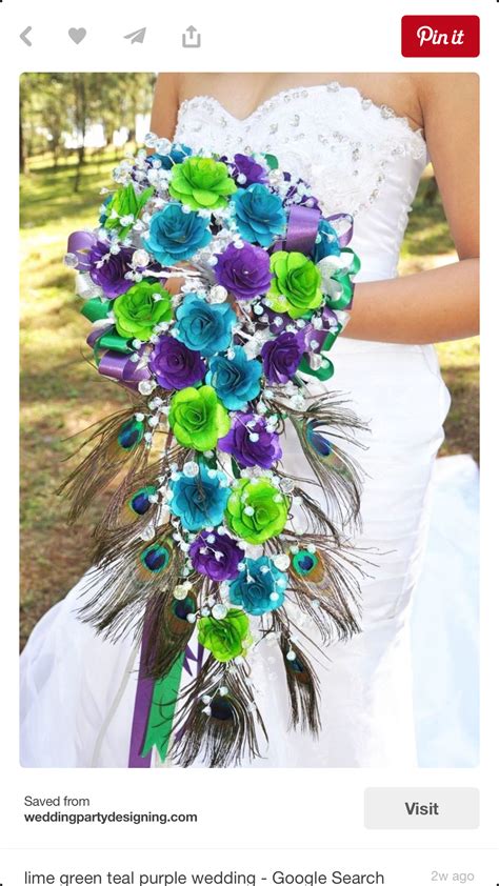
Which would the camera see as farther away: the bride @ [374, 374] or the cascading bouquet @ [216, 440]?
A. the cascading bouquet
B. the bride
B
